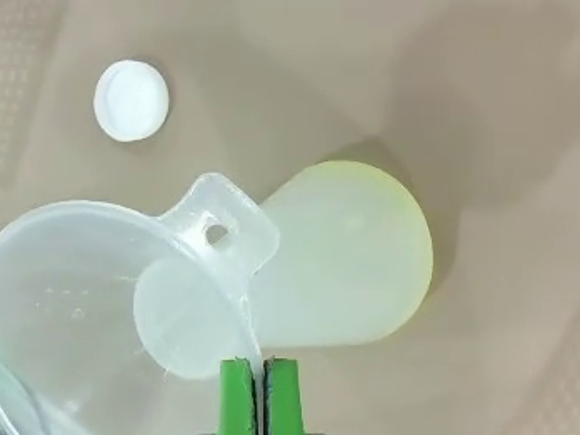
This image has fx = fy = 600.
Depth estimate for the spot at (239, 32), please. approx. 35.9 cm
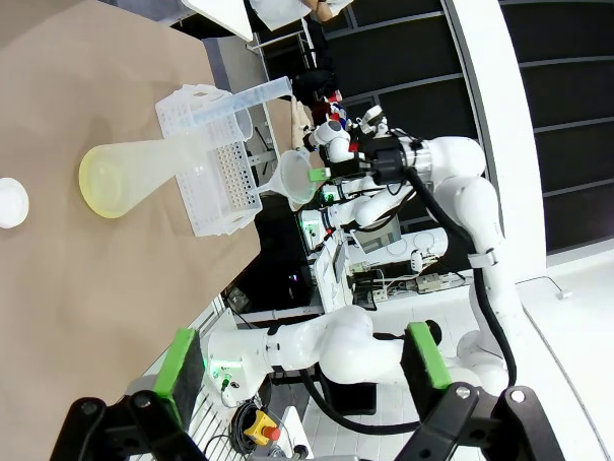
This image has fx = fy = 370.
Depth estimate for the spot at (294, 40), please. approx. 451.5 cm
